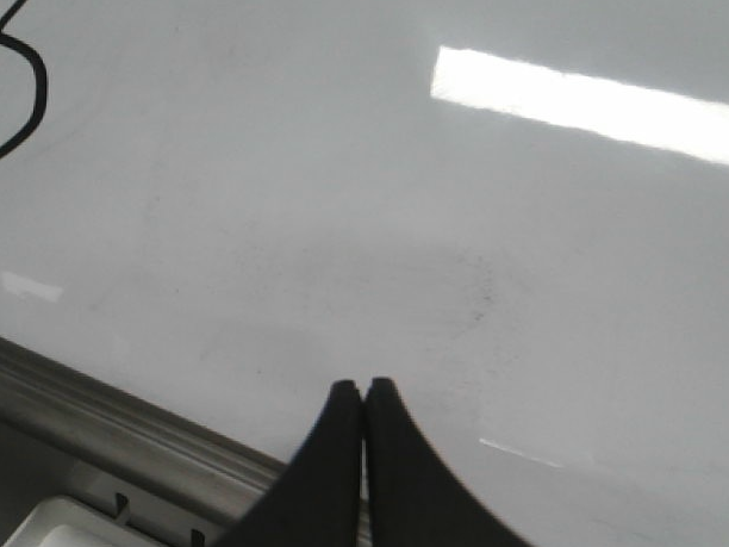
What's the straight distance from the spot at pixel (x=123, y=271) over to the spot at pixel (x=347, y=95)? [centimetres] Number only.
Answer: 8.7
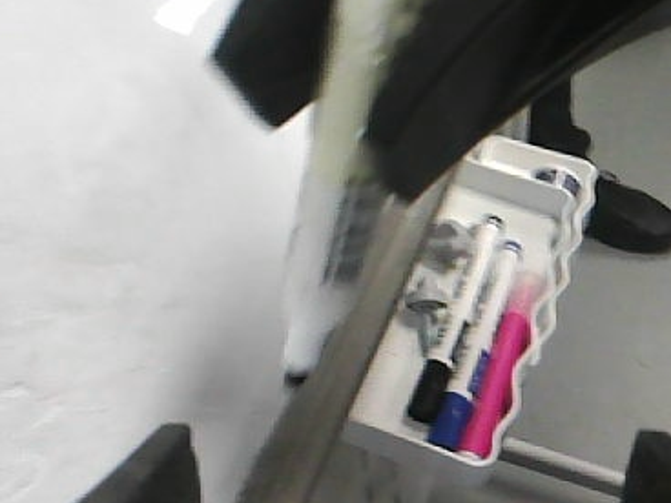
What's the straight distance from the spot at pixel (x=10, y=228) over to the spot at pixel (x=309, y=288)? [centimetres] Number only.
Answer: 11.3
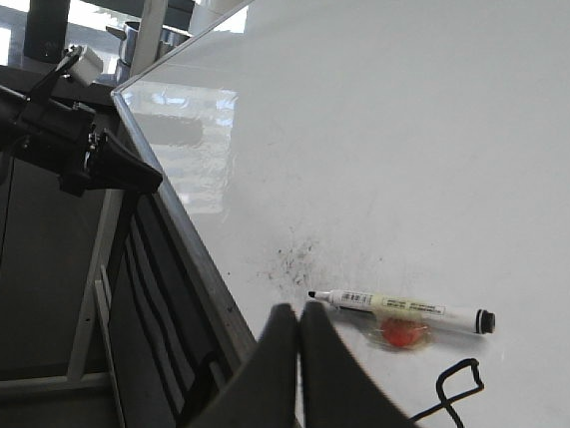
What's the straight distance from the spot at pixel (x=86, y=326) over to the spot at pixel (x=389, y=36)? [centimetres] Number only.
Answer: 98.6
